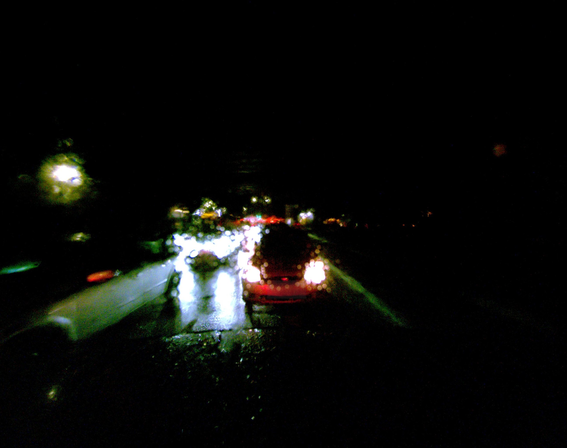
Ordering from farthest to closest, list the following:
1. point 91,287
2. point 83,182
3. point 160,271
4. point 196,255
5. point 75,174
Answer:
point 75,174, point 83,182, point 196,255, point 160,271, point 91,287

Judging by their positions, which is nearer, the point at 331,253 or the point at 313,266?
the point at 313,266

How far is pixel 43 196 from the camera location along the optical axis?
9.90m

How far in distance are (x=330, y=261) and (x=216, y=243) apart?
472 centimetres

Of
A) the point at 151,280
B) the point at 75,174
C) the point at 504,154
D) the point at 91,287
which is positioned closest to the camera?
the point at 91,287

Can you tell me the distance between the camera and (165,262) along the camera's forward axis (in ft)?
13.8

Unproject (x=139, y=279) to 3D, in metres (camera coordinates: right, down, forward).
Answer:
(-2.40, 0.88, 3.28)

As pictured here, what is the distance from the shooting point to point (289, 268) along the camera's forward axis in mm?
3779

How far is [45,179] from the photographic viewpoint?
32.9 feet

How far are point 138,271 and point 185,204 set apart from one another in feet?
78.5

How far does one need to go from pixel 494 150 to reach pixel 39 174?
16617 mm

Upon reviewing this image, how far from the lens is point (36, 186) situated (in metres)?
9.62

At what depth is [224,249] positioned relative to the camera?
8.32 metres

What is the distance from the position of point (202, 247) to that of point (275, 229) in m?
3.67

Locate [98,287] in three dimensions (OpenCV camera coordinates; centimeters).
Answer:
(-225, 74, 241)

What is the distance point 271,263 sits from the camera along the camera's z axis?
4062 mm

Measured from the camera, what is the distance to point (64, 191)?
35.8 ft

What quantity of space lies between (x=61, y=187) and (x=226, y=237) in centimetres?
935

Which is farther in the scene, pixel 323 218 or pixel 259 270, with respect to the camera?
pixel 323 218

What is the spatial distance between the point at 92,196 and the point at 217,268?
10987 mm

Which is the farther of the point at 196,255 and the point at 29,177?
the point at 29,177

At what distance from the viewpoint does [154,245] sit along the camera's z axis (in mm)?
4184

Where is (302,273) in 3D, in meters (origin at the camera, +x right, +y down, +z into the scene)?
(0.32, 0.85, 3.58)
